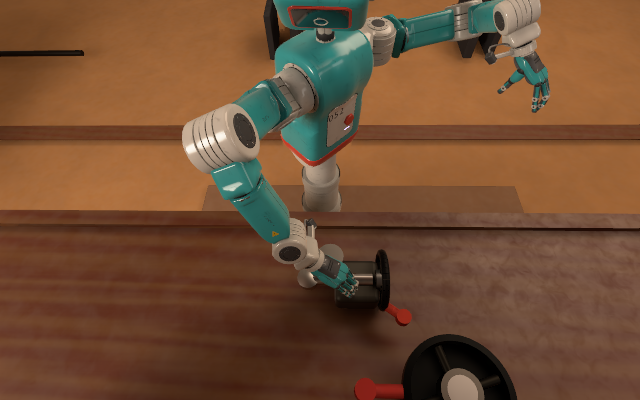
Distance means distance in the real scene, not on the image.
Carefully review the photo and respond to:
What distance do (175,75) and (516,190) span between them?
2538 millimetres

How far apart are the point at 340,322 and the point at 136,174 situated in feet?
6.239

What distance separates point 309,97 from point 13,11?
13.900 feet

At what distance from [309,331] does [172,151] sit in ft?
6.217

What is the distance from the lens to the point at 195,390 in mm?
653

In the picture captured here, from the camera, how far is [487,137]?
2.221 metres

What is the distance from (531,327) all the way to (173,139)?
86.95 inches

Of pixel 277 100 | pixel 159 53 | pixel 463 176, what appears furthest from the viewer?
pixel 159 53

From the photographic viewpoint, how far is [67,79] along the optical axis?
2.696 meters

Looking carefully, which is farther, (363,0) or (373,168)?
(373,168)

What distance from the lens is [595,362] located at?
0.663 metres

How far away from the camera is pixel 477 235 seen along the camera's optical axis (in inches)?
32.29

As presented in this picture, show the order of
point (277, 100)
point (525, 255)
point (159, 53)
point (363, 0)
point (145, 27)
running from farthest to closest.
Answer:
1. point (145, 27)
2. point (159, 53)
3. point (525, 255)
4. point (277, 100)
5. point (363, 0)

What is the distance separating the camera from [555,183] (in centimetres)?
203.2

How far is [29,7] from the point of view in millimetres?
3336

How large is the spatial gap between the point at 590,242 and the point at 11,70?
3.855 meters

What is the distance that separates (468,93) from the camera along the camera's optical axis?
2491mm

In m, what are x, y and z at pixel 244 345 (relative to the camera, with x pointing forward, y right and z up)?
(0.696, -0.152, -0.293)

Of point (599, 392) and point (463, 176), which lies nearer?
point (599, 392)

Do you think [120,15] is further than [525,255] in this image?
Yes

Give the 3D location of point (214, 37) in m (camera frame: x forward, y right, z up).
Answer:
(2.971, -0.907, 1.397)

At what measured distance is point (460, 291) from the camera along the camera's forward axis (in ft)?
2.448

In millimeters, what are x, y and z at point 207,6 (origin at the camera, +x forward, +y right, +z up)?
(3265, -1062, 1827)
